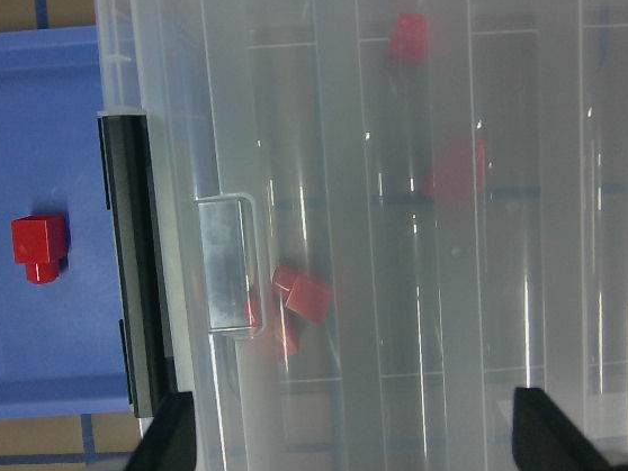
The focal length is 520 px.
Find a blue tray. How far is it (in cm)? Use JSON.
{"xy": [35, 351], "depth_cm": 48.3}
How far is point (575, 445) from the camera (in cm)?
11.4
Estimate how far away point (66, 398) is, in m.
0.471
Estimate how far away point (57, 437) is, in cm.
49.7
